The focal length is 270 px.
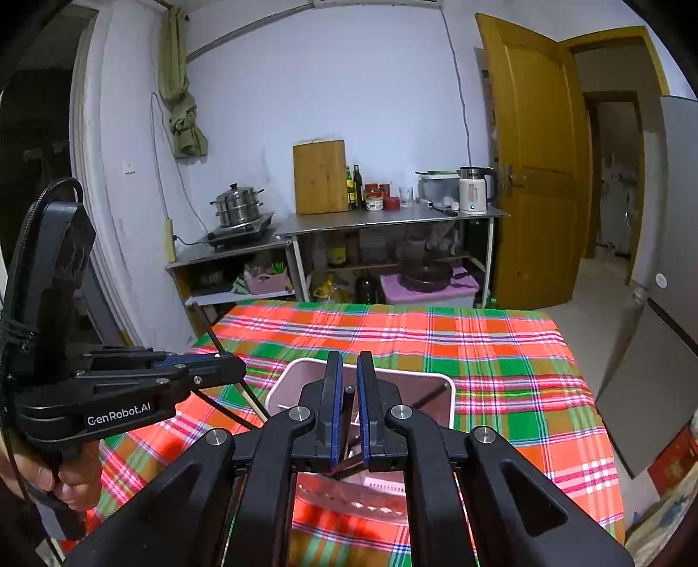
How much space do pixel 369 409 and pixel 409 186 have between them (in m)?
1.66

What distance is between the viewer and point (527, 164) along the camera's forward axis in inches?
44.59

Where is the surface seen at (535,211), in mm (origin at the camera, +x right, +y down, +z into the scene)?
(1121, -481, 1253)

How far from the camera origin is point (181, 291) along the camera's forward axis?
1.34 metres

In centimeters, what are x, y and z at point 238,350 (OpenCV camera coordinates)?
(-20.6, 11.0, 47.6)

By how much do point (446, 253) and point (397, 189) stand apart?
0.50 m

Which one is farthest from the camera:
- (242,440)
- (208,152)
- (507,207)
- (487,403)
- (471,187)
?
(208,152)

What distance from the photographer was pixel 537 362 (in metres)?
0.34

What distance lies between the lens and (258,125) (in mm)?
1364

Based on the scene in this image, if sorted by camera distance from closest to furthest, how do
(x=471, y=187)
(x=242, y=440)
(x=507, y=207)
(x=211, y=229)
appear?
(x=242, y=440) < (x=471, y=187) < (x=507, y=207) < (x=211, y=229)

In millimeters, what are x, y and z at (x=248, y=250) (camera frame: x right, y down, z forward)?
(-469, -202, 1206)

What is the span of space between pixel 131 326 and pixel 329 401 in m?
1.44

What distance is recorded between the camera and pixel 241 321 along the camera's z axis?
595 mm

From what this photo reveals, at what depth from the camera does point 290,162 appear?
4.884ft

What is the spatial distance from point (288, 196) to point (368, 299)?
33.01 inches

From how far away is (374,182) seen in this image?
1.54 metres

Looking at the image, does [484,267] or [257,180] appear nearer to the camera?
[484,267]

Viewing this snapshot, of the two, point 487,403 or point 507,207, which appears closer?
point 487,403

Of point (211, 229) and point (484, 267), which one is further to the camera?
point (211, 229)

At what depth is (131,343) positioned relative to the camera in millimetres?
1106

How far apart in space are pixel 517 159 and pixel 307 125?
4.056 ft

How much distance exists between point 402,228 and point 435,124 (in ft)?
2.37

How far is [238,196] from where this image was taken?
126.0 centimetres
